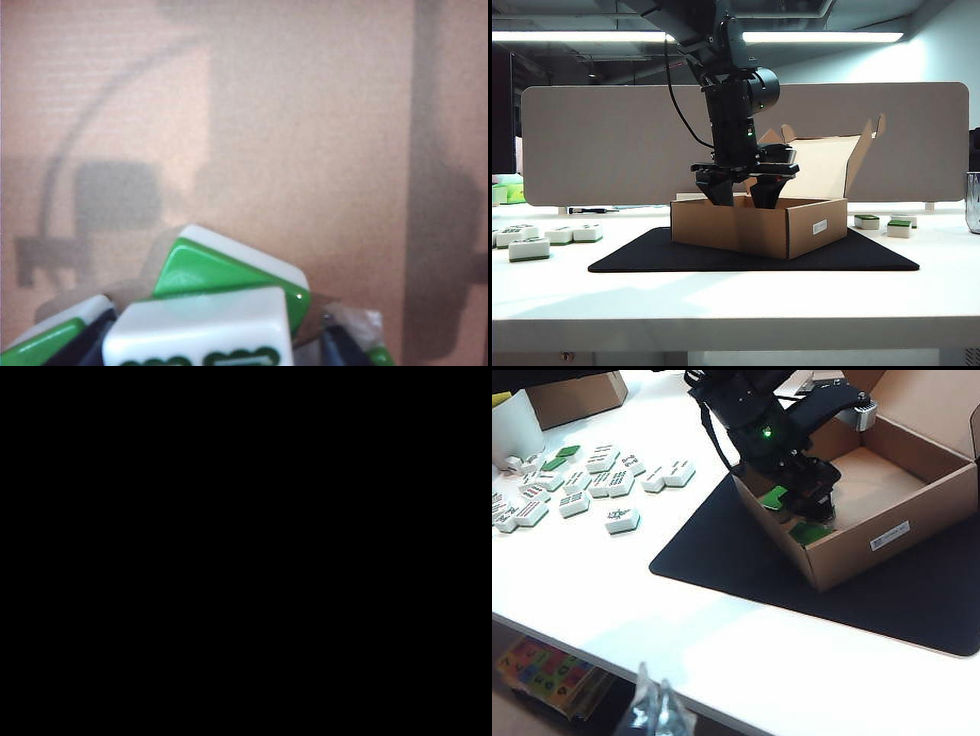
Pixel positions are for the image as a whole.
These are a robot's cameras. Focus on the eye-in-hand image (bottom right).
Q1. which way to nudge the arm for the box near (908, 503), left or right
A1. right

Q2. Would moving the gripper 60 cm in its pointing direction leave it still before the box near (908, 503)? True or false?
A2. false

